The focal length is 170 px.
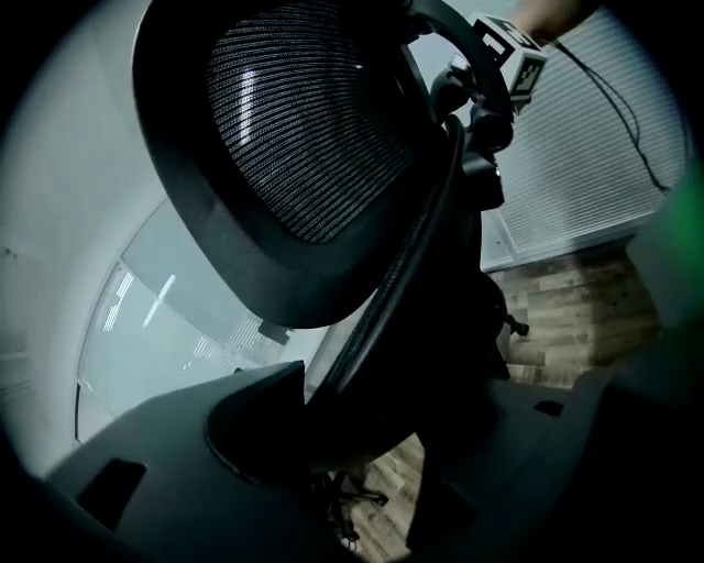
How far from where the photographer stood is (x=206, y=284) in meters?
1.035

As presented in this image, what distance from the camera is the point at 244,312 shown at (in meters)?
1.143

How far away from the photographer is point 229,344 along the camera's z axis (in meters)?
1.051

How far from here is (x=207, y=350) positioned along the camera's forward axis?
965 millimetres

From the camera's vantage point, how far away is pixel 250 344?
1.123 m

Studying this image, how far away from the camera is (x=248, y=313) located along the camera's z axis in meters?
1.154

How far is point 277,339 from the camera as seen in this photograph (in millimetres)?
1202

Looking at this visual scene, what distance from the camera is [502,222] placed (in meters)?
0.702

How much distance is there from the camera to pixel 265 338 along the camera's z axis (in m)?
1.185
